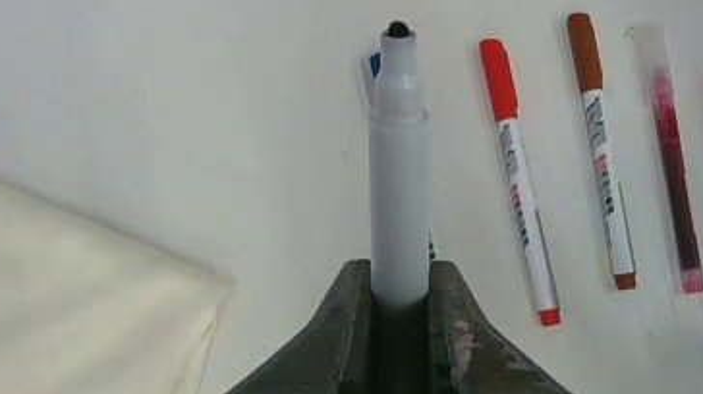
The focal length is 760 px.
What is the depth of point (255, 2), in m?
0.361
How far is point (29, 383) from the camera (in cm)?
29.2
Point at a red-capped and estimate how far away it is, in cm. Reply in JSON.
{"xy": [499, 74], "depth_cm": 36.6}
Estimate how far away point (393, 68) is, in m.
0.100
